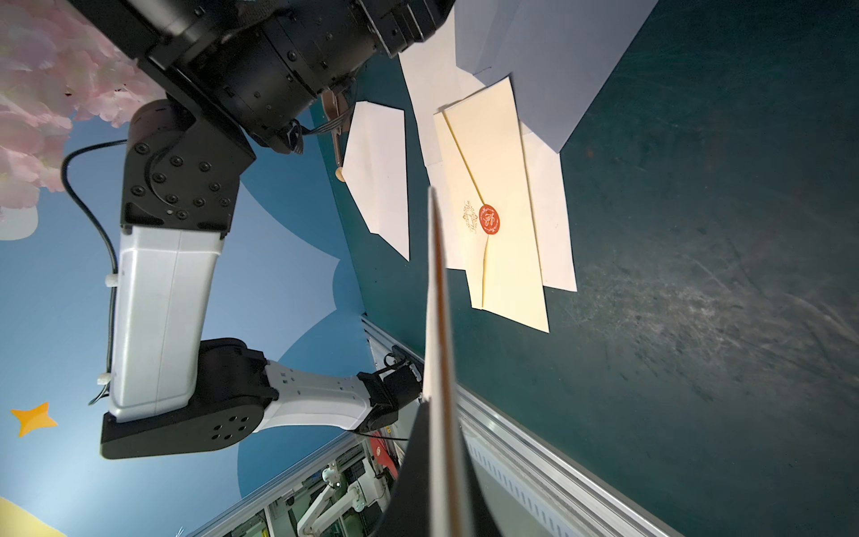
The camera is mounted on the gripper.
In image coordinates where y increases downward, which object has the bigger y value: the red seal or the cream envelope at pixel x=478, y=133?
the red seal
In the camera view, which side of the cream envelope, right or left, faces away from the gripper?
right
